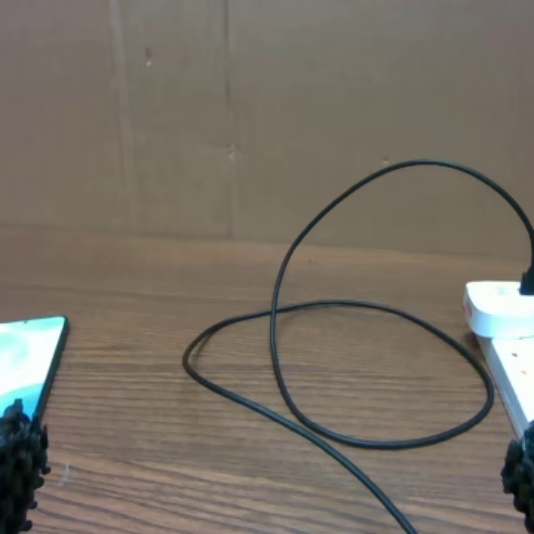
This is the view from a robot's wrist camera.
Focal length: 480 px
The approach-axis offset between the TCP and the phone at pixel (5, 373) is 237 mm.
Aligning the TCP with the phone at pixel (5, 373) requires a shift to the left.
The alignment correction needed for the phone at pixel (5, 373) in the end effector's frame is 228 mm to the left and 165 mm down.
